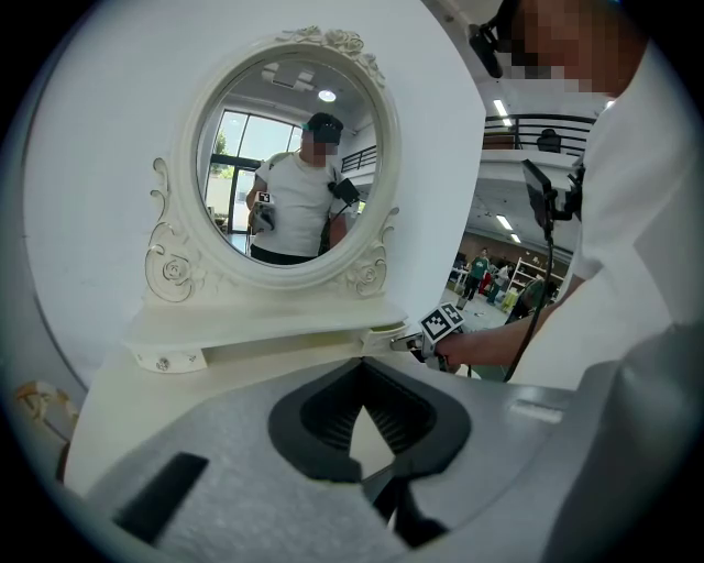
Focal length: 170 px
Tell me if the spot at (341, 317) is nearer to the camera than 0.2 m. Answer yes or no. no
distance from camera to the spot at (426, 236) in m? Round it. 0.65
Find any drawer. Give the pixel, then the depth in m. (385, 332), 0.48 m
